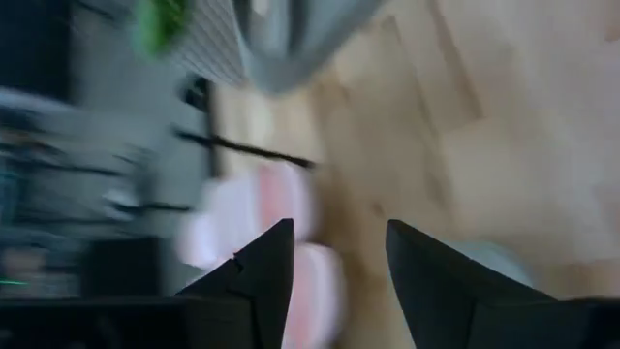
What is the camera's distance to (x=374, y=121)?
0.348 metres

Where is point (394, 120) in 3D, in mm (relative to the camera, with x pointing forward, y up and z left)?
(332, 61, -86)

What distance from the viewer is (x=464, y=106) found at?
28.7 cm

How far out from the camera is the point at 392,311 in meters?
0.310

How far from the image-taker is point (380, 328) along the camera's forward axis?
0.317 meters

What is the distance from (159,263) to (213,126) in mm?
2218

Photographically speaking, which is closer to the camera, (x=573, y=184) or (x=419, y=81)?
(x=573, y=184)

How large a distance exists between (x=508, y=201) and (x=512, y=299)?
0.236 meters

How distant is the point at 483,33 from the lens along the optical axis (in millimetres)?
282

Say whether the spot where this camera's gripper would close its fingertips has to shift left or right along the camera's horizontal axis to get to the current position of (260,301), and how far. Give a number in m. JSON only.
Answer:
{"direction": "left", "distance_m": 0.021}

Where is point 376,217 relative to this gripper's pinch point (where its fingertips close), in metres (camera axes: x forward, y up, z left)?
(0.223, -0.023, -0.057)

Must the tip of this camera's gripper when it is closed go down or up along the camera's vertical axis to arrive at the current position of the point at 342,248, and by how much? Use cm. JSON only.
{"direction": "down", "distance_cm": 6.1}

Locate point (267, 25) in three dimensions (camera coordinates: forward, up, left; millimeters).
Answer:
(227, 111, 33)

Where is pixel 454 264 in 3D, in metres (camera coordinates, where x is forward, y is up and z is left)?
(0.072, -0.020, -0.033)

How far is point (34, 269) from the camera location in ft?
7.555

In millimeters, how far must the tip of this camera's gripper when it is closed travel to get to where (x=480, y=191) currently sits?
211

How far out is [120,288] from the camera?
2191 mm

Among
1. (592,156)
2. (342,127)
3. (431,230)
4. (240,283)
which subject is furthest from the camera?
(342,127)

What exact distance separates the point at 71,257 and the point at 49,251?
534 mm

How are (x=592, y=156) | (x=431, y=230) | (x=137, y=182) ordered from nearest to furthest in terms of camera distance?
(x=592, y=156) → (x=431, y=230) → (x=137, y=182)

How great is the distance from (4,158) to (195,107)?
3.011 m

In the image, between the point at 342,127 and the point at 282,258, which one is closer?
the point at 282,258

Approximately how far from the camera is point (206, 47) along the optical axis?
45.4cm

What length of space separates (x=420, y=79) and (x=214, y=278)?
12.12 inches

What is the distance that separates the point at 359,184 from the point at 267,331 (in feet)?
0.949

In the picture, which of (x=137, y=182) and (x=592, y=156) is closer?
(x=592, y=156)

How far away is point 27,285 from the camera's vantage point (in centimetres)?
221.7
